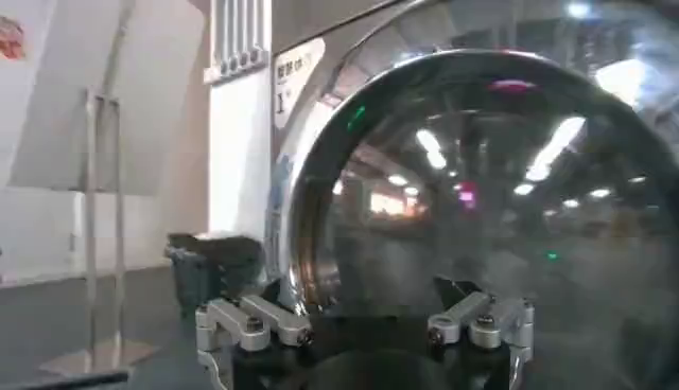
Q: Is the point at (x=122, y=82) less than 2 m away from where the picture was taken? Answer yes or no.
A: Yes.
Q: Where along the depth axis is the point at (x=67, y=32), counting from the camera? Roughly is fine.
A: Roughly 1.2 m.
Q: From this vantage point, how far off is the point at (x=92, y=179)? Roughly is fine.
A: Roughly 1.3 m.
Q: The point at (x=53, y=76) — depth? Roughly is fine.
A: Roughly 1.2 m.
Q: Taking 0.6 m as the threshold, is the point at (x=109, y=18) beyond it from the camera? Answer yes or no.
A: Yes.
Q: How far away from the viewer does the point at (x=155, y=142) sit? Roughly is fine.
A: Roughly 1.6 m.
Q: What distance is the point at (x=50, y=154) from the camera at? Roughly is fine.
A: Roughly 1.2 m.
